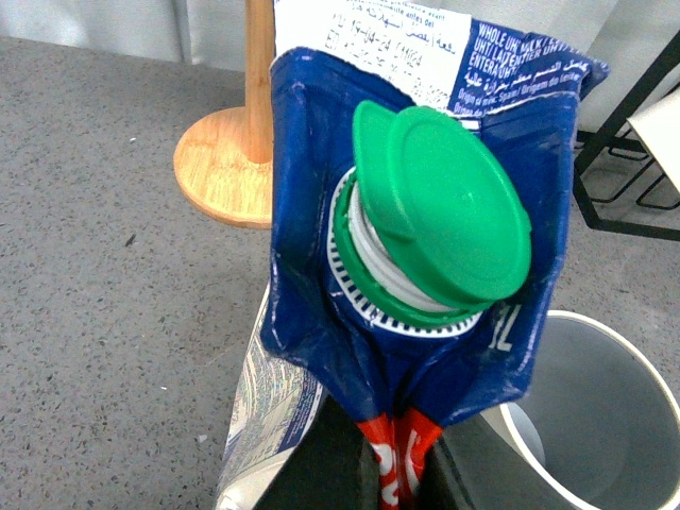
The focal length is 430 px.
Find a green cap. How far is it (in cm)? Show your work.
Position in the image: (447, 215)
Edge pixels: (388, 109), (496, 300)
Span in pixels = sqrt((496 - 388)^2 + (300 - 109)^2) = 219 px
Real span ≈ 3.1 cm
Depth = focal length * real span / span in pixels = 430 * 3.1 / 219 = 6.1 cm
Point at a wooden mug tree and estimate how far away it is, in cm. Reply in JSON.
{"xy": [223, 154], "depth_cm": 33.3}
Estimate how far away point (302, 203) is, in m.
0.065
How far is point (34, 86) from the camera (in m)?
0.359
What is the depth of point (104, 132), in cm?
34.1
